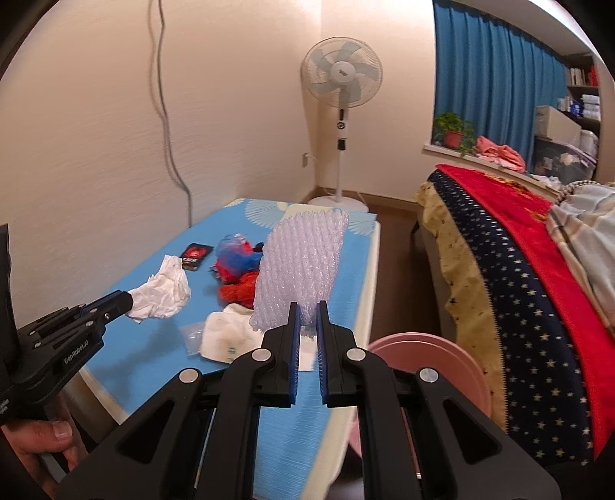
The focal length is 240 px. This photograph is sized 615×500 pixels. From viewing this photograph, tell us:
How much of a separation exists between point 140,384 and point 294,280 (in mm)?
281

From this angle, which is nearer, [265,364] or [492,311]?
[265,364]

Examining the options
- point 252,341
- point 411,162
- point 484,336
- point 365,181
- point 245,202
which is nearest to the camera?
point 252,341

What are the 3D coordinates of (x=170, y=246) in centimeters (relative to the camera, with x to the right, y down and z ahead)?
(-32.9, -1.6, 50.0)

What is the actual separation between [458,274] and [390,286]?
466mm

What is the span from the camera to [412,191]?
1.53 metres

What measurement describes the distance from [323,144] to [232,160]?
1.01m

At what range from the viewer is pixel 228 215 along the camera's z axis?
25.68 inches

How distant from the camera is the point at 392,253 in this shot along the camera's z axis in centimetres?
117.5

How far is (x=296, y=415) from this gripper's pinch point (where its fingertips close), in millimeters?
171

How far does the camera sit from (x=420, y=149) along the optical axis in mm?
1355

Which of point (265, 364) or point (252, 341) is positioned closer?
point (265, 364)

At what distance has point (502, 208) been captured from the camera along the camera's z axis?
435 mm

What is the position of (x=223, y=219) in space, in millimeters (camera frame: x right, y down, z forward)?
(-236, -94, 633)

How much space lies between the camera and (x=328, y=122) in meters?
1.44

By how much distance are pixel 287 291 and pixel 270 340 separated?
4.5 cm

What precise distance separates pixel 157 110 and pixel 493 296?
0.77 m

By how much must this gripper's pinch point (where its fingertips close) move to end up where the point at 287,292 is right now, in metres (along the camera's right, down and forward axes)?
(-0.012, -0.014, 0.003)

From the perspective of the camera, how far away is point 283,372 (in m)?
0.07

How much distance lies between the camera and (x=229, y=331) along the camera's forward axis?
289 millimetres

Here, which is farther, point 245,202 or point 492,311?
point 245,202

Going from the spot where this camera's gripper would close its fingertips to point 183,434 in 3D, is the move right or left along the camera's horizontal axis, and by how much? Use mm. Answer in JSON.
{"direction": "left", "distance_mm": 34}

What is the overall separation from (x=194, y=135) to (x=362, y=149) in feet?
4.05

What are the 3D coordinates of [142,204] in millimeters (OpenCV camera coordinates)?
(-353, -103, 409)

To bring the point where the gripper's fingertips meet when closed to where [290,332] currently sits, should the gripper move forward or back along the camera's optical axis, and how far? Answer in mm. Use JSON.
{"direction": "back", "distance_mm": 37}

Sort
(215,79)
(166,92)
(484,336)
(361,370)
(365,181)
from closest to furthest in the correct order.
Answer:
1. (361,370)
2. (484,336)
3. (166,92)
4. (215,79)
5. (365,181)

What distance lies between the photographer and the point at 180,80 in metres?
0.38
